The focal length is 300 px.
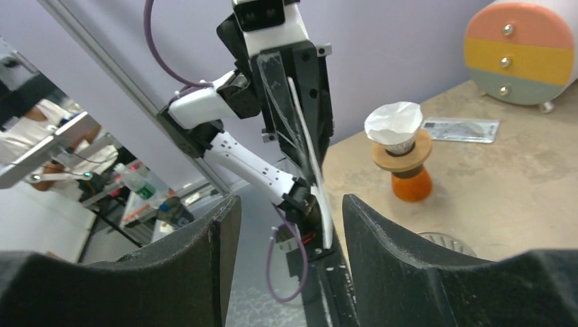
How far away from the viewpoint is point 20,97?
2.866 feet

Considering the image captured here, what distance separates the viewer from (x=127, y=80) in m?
0.712

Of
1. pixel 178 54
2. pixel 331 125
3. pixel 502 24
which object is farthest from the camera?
pixel 178 54

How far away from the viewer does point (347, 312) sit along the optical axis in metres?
0.570

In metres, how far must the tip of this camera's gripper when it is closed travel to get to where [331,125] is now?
0.181

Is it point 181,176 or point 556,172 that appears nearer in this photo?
point 556,172

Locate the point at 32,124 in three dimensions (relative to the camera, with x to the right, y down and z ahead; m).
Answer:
(-1.322, -0.222, 1.474)

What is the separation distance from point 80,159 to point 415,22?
1.175 meters

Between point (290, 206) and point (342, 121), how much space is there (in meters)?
0.388

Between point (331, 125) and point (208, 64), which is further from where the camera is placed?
point (208, 64)

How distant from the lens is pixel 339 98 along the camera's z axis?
0.862 meters

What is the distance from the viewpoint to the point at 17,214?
2.354m

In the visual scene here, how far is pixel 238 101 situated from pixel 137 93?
1.496 ft

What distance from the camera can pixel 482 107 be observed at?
0.764m

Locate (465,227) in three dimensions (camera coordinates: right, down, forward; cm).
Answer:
(33.8, 11.8, 58.1)

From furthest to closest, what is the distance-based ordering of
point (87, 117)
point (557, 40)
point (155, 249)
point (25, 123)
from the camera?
point (25, 123) → point (87, 117) → point (557, 40) → point (155, 249)

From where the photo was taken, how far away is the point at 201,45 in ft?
2.346

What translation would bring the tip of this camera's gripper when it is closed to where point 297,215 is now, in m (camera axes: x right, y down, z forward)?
(0.008, 0.089, 0.502)

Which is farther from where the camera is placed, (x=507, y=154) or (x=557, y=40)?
(x=507, y=154)

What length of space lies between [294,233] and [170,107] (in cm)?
38.0

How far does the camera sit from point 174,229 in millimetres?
936

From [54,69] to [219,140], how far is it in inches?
22.86

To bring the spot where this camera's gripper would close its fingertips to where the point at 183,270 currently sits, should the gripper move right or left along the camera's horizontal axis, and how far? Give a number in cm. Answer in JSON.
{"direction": "left", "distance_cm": 2.5}

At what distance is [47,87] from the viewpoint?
94.3 centimetres

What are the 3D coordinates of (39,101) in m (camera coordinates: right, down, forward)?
(-0.802, -0.211, 0.918)

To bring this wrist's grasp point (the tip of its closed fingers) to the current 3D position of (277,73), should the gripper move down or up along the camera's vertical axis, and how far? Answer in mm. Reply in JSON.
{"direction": "up", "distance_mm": 101}

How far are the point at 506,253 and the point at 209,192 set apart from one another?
84.4 centimetres
